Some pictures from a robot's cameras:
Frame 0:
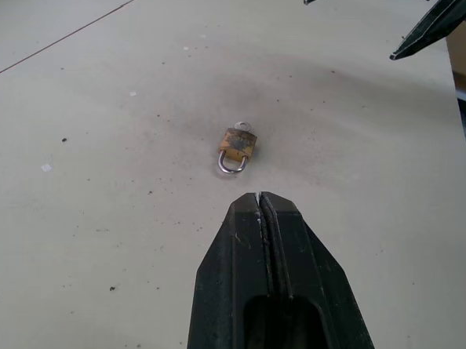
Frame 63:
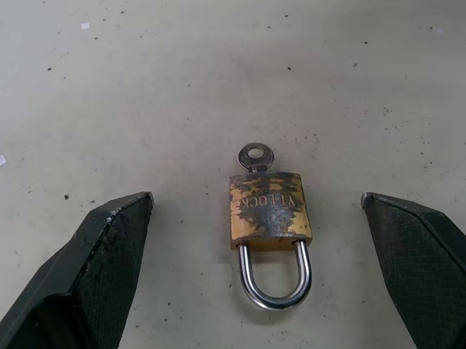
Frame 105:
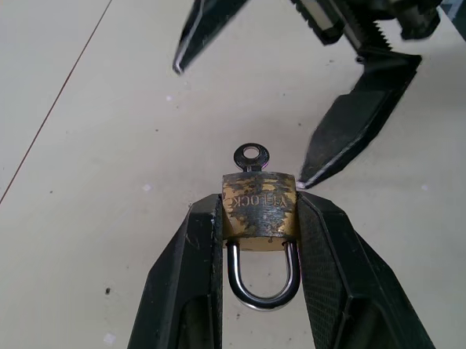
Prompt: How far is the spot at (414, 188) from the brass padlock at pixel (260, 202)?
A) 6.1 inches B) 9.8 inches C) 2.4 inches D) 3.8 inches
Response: A) 6.1 inches

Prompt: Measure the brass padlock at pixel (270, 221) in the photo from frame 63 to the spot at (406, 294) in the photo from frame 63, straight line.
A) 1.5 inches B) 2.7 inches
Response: A) 1.5 inches

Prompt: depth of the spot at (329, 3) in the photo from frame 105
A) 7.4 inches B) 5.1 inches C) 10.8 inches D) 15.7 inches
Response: B) 5.1 inches

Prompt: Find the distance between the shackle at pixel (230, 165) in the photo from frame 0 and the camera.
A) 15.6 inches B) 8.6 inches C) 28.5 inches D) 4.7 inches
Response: B) 8.6 inches

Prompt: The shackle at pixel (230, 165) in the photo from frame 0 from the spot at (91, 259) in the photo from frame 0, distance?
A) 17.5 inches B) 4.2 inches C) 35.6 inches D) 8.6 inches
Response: B) 4.2 inches

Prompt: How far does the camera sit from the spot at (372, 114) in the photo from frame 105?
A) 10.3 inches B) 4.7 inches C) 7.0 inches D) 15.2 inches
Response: B) 4.7 inches

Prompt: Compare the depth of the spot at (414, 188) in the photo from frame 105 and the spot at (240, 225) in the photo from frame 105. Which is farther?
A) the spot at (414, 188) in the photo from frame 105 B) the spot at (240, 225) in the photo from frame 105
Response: A) the spot at (414, 188) in the photo from frame 105

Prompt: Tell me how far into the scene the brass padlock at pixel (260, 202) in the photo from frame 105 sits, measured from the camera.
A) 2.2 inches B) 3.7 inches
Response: B) 3.7 inches

